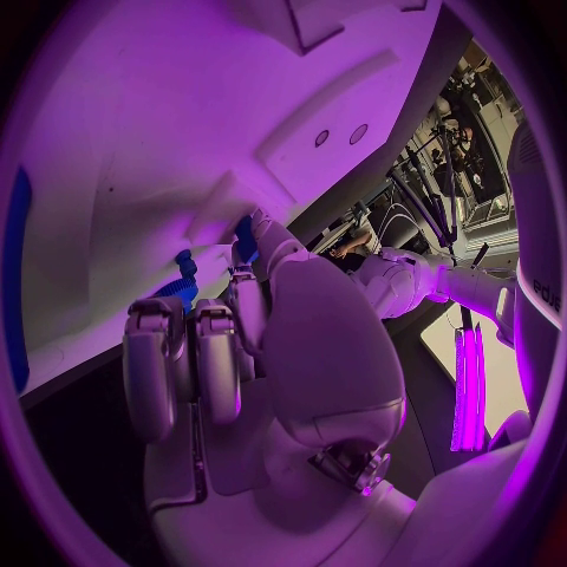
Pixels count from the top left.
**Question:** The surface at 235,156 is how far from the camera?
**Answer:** 7.5 centimetres

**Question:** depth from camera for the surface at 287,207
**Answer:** 17.7 centimetres

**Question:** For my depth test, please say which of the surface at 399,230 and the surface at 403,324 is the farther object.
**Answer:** The surface at 403,324

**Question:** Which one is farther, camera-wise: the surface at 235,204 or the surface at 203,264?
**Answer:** The surface at 203,264

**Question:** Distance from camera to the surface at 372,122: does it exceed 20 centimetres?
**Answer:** No

